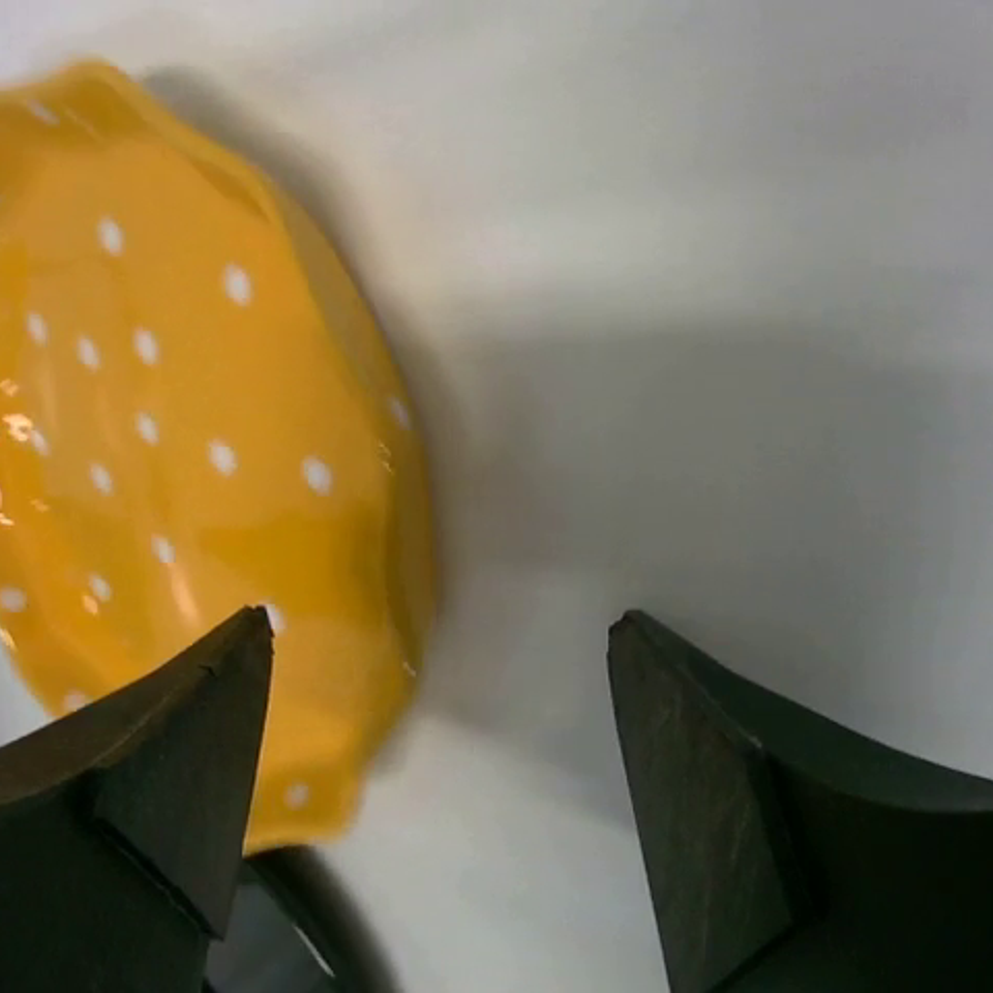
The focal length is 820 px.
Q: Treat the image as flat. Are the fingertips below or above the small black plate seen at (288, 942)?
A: above
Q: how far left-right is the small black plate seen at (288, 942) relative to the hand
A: 0.044 metres left
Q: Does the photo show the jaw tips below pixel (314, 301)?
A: yes
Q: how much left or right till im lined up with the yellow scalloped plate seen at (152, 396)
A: 0.070 metres left
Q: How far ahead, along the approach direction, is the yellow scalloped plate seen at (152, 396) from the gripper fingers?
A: roughly 0.068 metres
